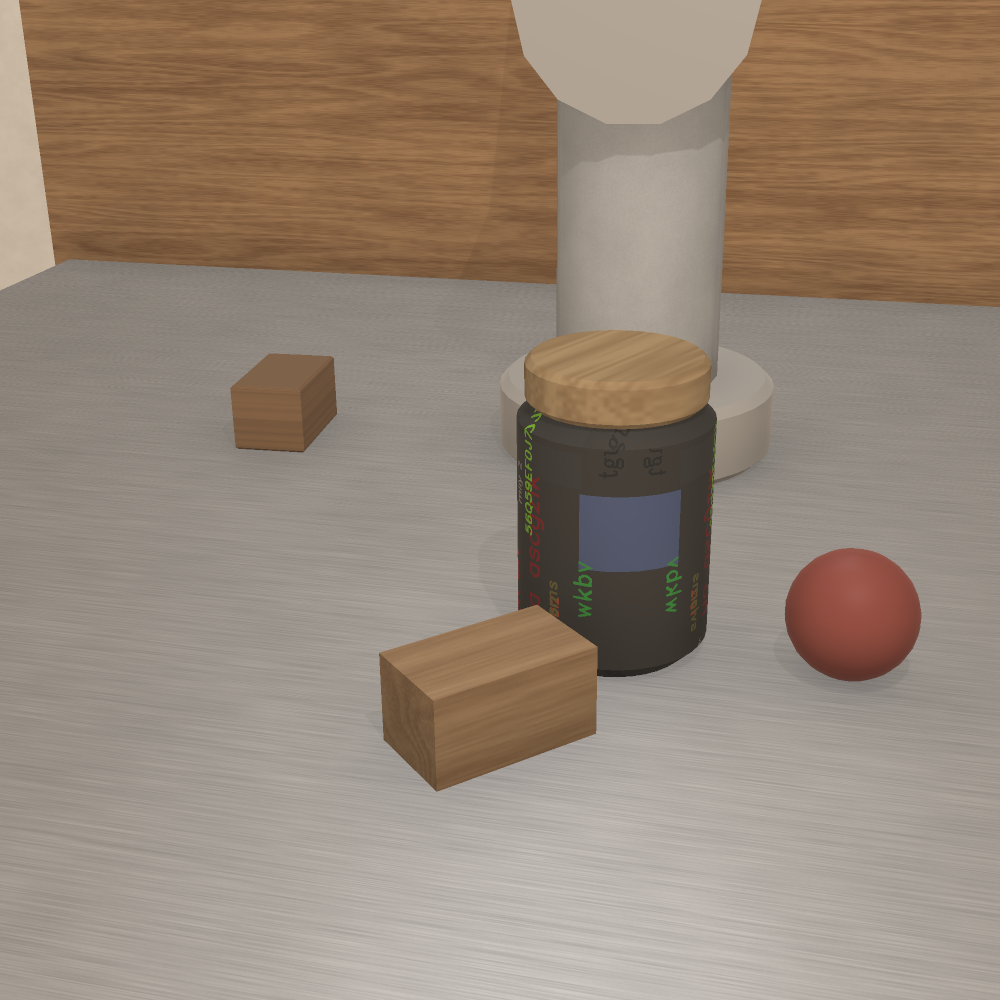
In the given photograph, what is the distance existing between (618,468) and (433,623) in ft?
0.35

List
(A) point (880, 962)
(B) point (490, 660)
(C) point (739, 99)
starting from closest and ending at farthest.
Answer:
(A) point (880, 962) → (B) point (490, 660) → (C) point (739, 99)

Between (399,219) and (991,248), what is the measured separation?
0.38m

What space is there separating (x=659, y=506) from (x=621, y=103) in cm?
19.5

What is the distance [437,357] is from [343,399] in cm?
8.3

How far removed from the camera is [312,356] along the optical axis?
691mm

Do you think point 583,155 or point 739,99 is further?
point 739,99

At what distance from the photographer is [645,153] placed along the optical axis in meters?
0.57

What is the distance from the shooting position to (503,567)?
0.54 metres

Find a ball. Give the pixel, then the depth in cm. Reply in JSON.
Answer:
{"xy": [853, 614], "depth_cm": 43.8}

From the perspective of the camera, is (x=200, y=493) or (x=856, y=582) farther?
(x=200, y=493)

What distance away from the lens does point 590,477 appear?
433mm

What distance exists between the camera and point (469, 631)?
43.3 cm

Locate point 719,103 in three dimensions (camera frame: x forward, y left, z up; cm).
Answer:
(58.1, -9.0, 16.2)

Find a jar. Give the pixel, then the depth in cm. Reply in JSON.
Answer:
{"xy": [618, 493], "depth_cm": 43.4}

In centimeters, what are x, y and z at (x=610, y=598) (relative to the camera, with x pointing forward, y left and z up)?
(44.8, -3.5, -3.1)

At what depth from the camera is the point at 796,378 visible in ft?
2.46

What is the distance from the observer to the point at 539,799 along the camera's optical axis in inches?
15.89

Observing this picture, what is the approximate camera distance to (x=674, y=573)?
0.45m
